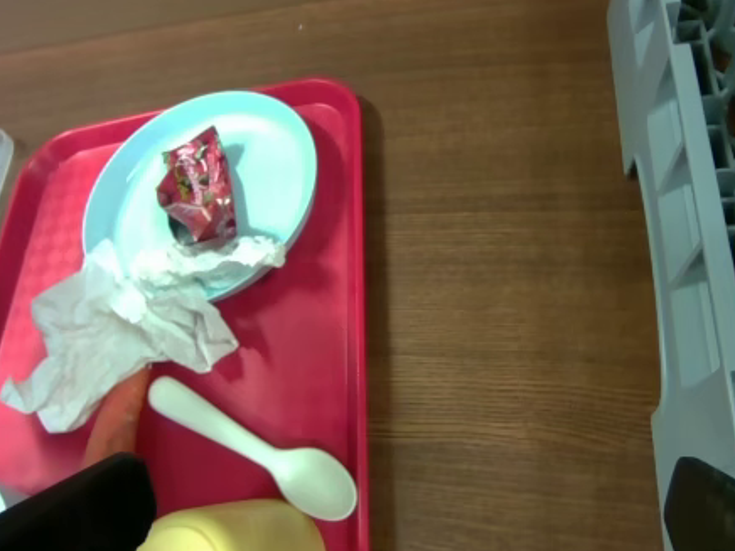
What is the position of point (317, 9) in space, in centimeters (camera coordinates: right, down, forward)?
(-4.3, -23.6, 48.9)

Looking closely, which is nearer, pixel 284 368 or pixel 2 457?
pixel 284 368

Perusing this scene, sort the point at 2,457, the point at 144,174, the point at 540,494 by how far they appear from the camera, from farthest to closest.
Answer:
the point at 144,174 > the point at 2,457 > the point at 540,494

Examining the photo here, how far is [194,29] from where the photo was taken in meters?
0.524

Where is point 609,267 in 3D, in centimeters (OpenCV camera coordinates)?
(14.4, -0.5, 31.6)

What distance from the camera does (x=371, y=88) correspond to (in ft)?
1.411

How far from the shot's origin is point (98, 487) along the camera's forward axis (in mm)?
82

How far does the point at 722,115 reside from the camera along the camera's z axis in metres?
0.319

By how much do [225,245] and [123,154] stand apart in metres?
0.148

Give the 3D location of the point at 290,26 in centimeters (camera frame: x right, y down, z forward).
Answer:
(-6.7, -22.0, 48.9)

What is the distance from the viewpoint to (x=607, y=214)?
33.0 centimetres

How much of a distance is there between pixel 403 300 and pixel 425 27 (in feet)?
0.789

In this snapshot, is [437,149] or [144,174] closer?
[437,149]

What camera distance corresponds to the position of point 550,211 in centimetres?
34.2

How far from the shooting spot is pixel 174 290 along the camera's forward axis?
34.6 centimetres

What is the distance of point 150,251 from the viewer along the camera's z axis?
0.375 m

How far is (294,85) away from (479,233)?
0.642 ft

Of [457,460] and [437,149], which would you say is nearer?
[457,460]

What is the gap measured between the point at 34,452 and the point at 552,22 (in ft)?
1.563

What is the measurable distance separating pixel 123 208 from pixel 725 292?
40.3 cm

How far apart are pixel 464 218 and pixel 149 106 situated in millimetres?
309

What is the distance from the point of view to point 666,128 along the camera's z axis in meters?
0.265

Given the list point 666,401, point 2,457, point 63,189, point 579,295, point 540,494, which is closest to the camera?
point 666,401
